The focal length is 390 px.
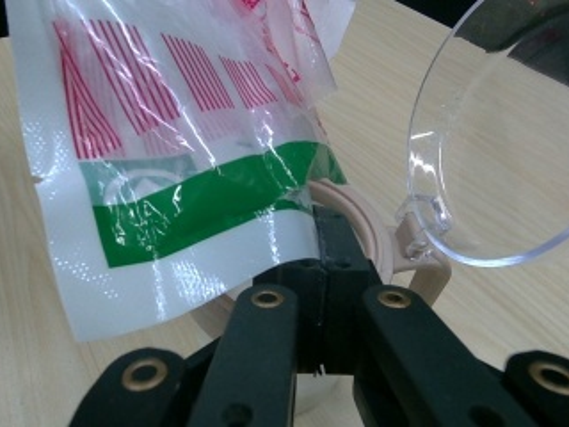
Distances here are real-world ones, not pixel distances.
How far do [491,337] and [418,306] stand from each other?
0.617ft

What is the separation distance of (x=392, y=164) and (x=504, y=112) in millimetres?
186

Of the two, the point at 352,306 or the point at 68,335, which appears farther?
the point at 68,335

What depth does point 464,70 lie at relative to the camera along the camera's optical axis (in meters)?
0.131

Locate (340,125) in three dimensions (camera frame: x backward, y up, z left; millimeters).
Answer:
(-346, 78, -50)

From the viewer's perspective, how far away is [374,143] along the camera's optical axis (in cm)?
33.3

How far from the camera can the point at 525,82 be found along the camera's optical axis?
125mm

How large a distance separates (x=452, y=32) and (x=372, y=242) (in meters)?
0.075

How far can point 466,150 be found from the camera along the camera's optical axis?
0.139 meters

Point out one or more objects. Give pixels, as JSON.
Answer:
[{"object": "clear hinged lid", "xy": [534, 134]}]

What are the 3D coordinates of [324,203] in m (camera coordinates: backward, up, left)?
(-0.158, 0.004, -0.016)

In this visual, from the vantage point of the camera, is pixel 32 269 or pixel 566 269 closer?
pixel 32 269

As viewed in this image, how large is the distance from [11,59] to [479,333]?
47.2cm

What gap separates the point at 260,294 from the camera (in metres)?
0.075

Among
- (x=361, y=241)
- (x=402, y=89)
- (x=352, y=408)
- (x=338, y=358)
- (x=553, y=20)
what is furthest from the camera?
(x=402, y=89)

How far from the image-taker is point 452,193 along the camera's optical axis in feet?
0.456

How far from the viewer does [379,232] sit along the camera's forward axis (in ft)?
0.479

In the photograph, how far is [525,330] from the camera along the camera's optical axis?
228 mm
